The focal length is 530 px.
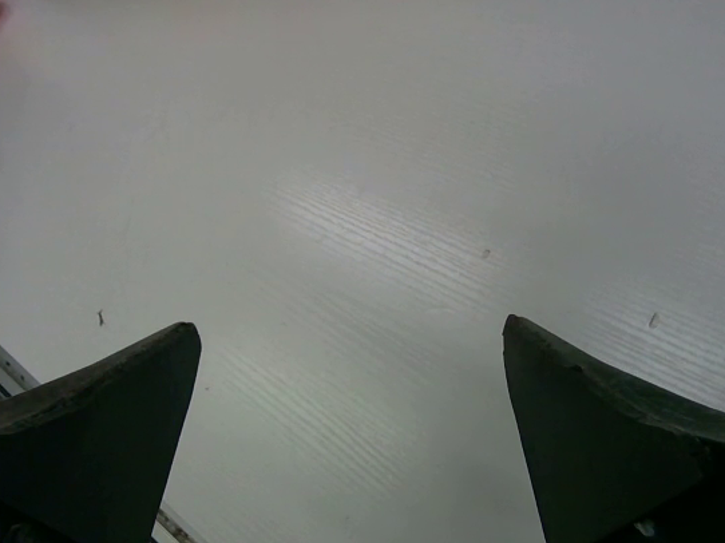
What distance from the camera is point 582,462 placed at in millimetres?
94

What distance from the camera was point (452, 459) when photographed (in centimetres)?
28.5

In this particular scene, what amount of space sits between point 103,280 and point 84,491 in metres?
0.354

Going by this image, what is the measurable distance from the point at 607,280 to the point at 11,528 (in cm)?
26.8

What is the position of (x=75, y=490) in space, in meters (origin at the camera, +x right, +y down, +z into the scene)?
(-0.047, 0.036, 0.087)

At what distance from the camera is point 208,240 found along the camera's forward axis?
0.377 meters

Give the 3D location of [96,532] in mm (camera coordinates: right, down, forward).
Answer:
(-47, 46, 94)

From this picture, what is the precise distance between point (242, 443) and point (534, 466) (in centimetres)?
25.0

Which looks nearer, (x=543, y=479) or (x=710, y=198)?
(x=543, y=479)

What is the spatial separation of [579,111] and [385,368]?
7.23 inches

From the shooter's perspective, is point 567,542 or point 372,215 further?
point 372,215

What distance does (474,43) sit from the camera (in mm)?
329

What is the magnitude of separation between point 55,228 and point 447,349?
0.347 m

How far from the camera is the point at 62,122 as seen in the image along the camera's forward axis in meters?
0.467

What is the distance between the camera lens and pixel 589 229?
0.281m

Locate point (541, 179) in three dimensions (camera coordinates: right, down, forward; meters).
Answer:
(0.101, -0.052, 0.296)

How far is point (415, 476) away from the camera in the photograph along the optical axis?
29.1cm

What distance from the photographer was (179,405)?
0.442ft

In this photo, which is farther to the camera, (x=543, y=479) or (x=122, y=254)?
(x=122, y=254)

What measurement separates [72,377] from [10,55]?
0.561 m

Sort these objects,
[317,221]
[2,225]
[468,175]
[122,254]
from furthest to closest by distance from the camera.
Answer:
[2,225] > [122,254] > [317,221] > [468,175]

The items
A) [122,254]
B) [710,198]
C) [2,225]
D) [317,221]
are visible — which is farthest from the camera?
[2,225]

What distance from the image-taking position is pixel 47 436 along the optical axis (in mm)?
80
